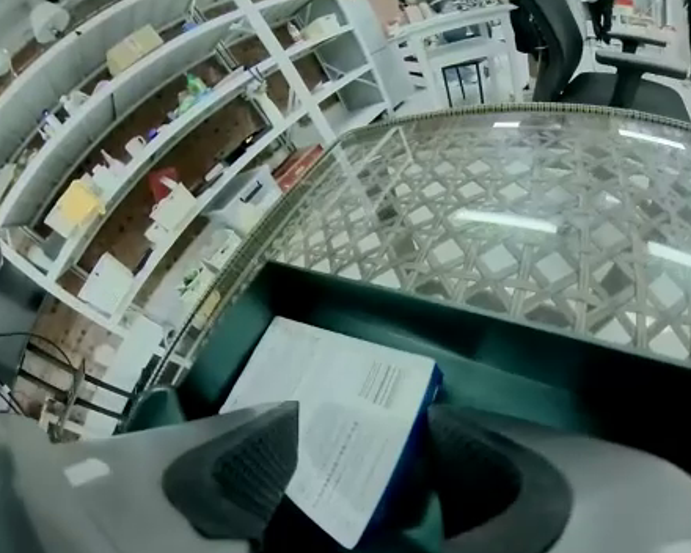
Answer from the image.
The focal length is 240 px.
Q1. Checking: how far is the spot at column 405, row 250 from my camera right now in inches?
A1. From the look of it, the spot at column 405, row 250 is 8.0 inches from the camera.

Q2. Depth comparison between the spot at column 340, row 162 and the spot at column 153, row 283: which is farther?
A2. In terms of distance to the camera, between the spot at column 340, row 162 and the spot at column 153, row 283 the larger belongs to the spot at column 153, row 283.

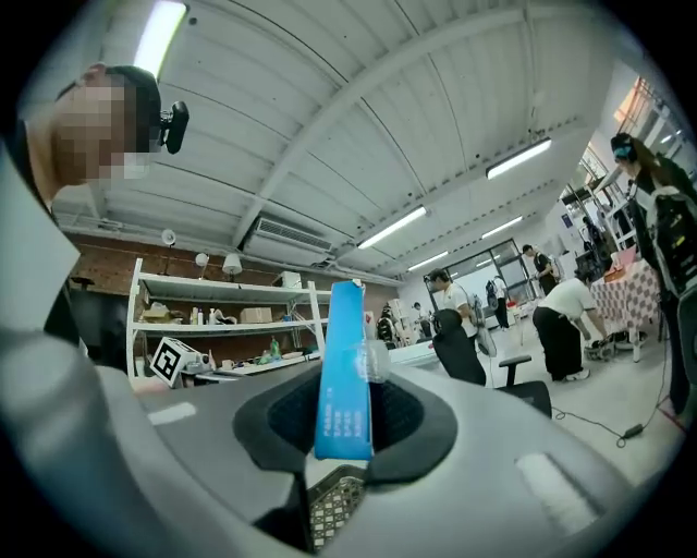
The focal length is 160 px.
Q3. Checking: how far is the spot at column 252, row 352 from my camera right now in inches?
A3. From the look of it, the spot at column 252, row 352 is 70.7 inches from the camera.

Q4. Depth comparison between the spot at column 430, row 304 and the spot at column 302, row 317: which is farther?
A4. In terms of distance to the camera, between the spot at column 430, row 304 and the spot at column 302, row 317 the larger belongs to the spot at column 430, row 304.

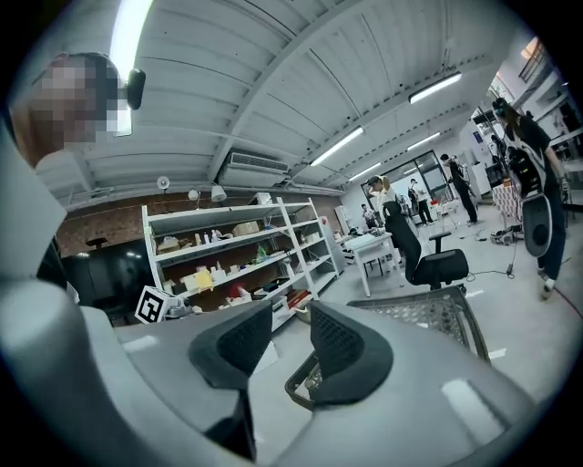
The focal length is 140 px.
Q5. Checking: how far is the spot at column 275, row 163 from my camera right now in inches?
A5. From the look of it, the spot at column 275, row 163 is 93.1 inches from the camera.

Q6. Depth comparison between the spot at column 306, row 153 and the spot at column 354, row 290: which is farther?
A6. In terms of distance to the camera, between the spot at column 306, row 153 and the spot at column 354, row 290 the larger belongs to the spot at column 306, row 153.

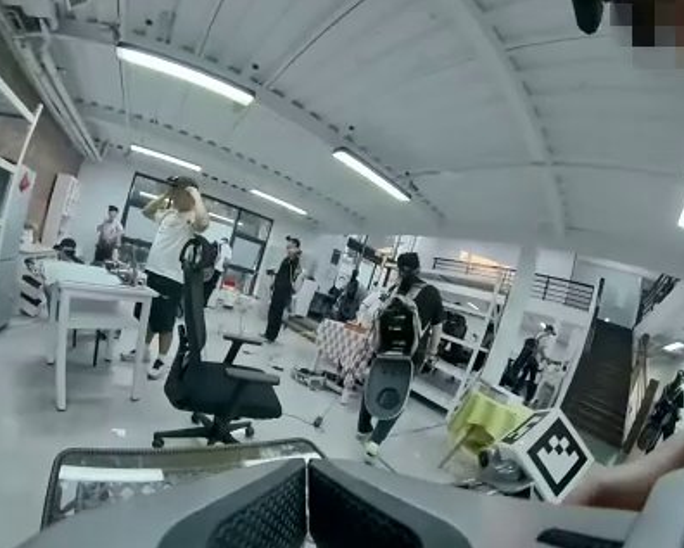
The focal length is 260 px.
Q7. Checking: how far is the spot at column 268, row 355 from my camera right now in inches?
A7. From the look of it, the spot at column 268, row 355 is 125.3 inches from the camera.

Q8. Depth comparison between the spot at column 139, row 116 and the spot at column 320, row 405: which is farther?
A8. In terms of distance to the camera, between the spot at column 139, row 116 and the spot at column 320, row 405 the larger belongs to the spot at column 139, row 116.

